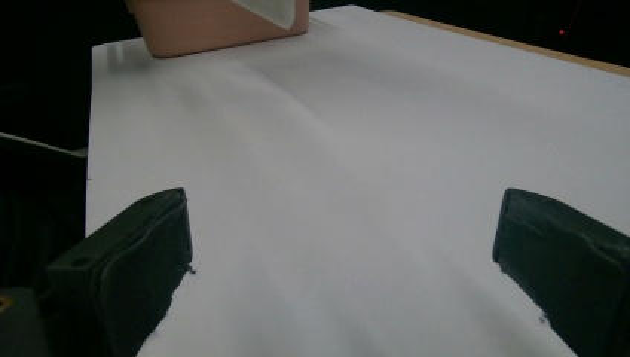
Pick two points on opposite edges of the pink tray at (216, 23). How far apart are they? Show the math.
True span ~ 23.0 cm
Opposite edges: (140, 28), (306, 28)
Span in the image = 306 - 140 = 166 px
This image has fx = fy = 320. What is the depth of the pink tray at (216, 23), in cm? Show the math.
Distance = focal length * true span / span in the image = 320 * 23.0 / 166 = 44.3 cm
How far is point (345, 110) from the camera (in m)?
0.30
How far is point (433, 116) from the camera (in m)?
0.28
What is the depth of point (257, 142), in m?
0.26
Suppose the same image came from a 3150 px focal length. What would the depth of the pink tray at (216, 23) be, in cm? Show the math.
Distance = focal length * true span / span in the image = 3150 * 23.0 / 166 = 436.4 cm
